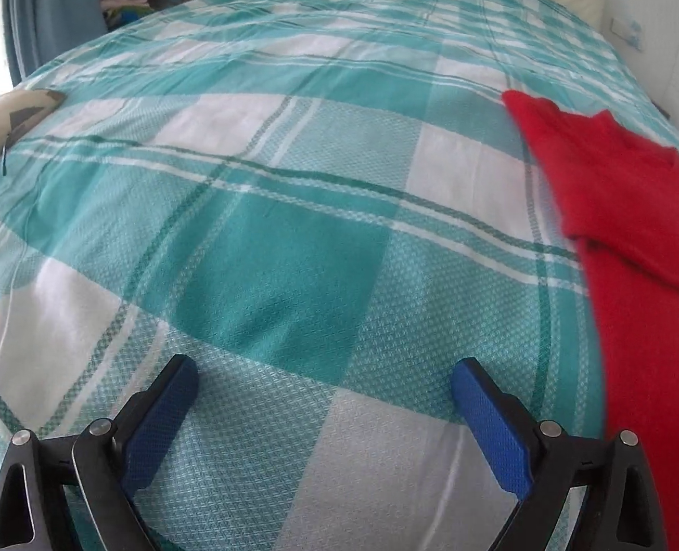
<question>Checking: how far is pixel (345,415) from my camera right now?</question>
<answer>8.9cm</answer>
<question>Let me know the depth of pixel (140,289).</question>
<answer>11.1cm</answer>
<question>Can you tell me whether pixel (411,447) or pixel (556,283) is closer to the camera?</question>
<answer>pixel (411,447)</answer>
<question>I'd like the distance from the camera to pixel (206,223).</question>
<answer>13.2cm</answer>
